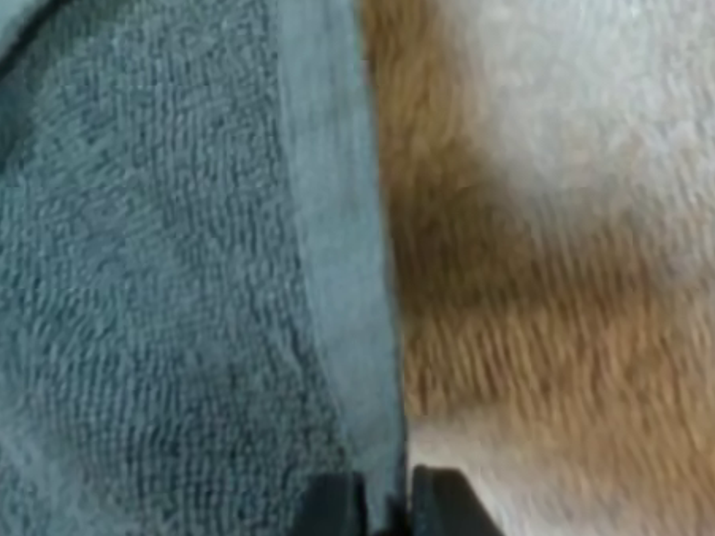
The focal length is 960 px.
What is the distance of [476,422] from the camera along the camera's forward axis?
0.164 metres

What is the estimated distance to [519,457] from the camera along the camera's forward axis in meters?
0.162

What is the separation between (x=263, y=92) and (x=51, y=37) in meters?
0.037

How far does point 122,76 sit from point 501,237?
0.066 m

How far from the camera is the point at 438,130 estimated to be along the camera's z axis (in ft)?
0.528

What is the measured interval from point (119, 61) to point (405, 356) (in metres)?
0.064

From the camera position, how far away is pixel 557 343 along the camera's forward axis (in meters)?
0.160

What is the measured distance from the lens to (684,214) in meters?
0.154

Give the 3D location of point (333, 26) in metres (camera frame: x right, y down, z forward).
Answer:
(-0.003, -0.035, 0.141)

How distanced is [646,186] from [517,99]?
0.025m

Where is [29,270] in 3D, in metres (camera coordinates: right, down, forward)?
(-0.053, 0.000, 0.155)

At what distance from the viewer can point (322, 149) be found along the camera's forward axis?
5.57 inches

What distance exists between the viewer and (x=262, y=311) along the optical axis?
5.68 inches

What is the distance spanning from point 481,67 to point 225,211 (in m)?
0.049

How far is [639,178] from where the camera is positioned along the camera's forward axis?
6.08 inches

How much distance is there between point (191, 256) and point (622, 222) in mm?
68

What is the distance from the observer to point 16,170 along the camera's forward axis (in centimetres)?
15.5

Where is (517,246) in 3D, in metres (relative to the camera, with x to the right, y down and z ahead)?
(0.026, -0.004, 0.160)
